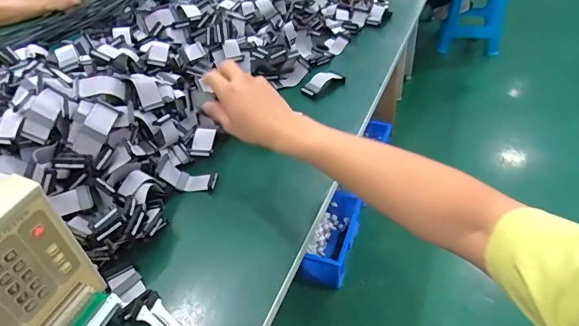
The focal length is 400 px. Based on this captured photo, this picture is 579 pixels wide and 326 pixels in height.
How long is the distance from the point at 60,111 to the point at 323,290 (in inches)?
38.69

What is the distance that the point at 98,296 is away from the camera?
17.62 inches

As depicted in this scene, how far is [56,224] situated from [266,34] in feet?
2.248

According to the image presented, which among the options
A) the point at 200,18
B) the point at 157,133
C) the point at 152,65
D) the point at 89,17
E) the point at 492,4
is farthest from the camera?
the point at 492,4

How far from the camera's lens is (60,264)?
0.408 metres

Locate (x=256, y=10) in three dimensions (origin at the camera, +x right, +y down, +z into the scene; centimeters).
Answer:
(-8.3, -38.4, 100.9)

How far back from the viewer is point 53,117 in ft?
1.773

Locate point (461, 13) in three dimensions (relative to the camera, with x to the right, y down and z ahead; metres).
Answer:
(1.013, -0.879, 2.342)

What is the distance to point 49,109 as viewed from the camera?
1.780 feet

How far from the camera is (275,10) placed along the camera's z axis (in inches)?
39.67

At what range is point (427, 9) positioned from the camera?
2.642 m

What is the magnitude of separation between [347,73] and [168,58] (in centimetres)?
38.6

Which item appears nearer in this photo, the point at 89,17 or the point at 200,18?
the point at 200,18

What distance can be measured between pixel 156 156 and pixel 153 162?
21 mm

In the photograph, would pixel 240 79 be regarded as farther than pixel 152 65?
No

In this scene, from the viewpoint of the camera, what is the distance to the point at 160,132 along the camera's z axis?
2.060 ft

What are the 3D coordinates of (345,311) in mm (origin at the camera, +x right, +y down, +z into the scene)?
(178, 470, 1263)

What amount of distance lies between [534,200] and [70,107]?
2.003 metres

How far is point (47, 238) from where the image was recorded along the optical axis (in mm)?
388

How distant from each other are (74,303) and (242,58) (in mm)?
550

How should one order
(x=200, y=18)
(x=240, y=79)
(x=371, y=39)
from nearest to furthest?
(x=240, y=79) < (x=200, y=18) < (x=371, y=39)

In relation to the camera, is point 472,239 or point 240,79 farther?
point 240,79

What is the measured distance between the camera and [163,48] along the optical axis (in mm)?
771
